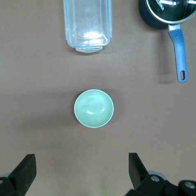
The approach depth from the fingertips to the green bowl at x=93, y=109 is about 42.2 centimetres.
To reach the green bowl at x=93, y=109, the hand has to go right.
